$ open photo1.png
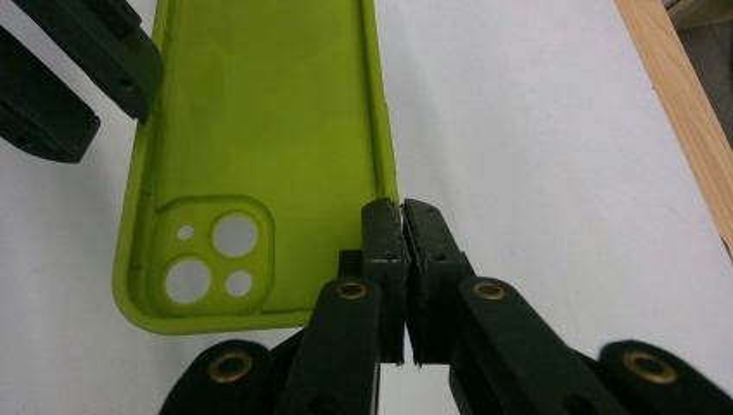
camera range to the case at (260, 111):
11 cm.
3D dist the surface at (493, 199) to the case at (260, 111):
18 cm.
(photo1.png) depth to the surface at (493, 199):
24 cm.
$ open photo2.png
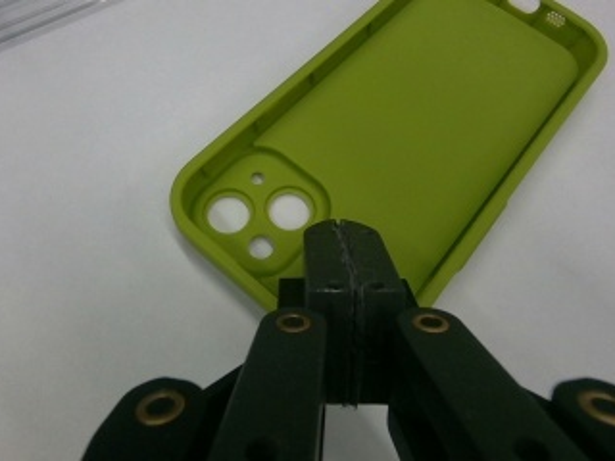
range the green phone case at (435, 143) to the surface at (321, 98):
4 cm.
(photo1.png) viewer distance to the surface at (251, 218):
10 cm.
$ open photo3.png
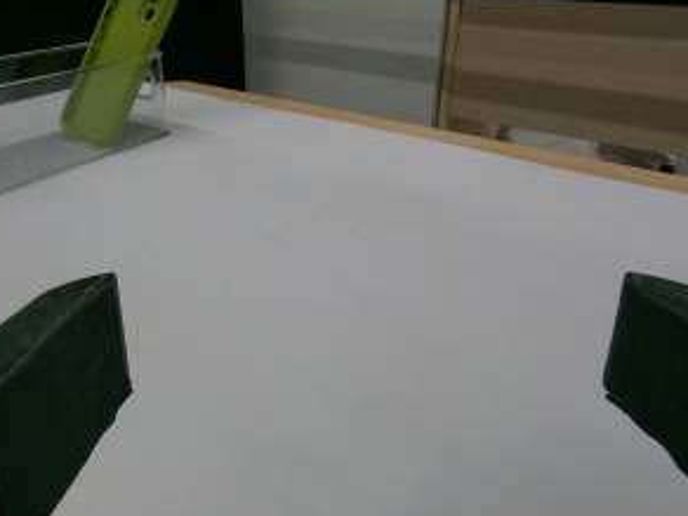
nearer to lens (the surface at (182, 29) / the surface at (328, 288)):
The surface at (328, 288).
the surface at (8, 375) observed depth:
6 cm.
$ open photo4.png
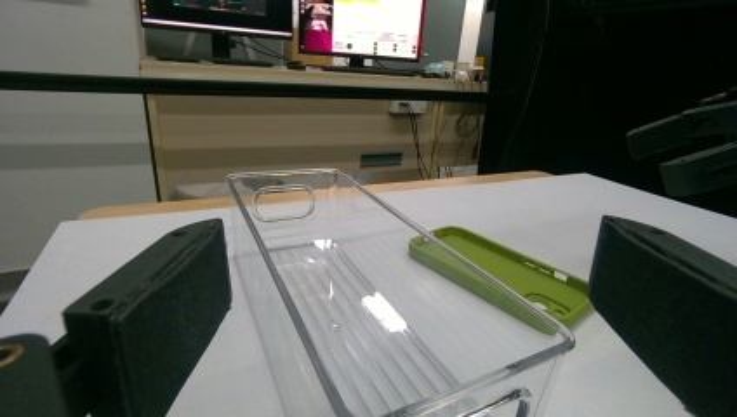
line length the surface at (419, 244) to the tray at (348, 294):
9 cm.
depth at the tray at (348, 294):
29 cm.
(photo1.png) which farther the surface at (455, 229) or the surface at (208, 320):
The surface at (455, 229).
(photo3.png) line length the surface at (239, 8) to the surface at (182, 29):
24 cm.
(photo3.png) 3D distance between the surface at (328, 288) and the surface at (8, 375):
21 cm.
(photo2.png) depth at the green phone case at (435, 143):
14 cm.
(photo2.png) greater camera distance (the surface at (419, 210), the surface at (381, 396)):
The surface at (419, 210).
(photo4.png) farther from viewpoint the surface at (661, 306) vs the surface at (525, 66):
The surface at (525, 66).
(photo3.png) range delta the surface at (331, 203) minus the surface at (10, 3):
-63 cm.
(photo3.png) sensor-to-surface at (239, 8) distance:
154 cm.
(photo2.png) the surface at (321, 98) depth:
14 cm.
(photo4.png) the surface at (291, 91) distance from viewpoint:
112 cm.
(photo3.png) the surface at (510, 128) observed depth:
176 cm.
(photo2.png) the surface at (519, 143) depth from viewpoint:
14 cm.
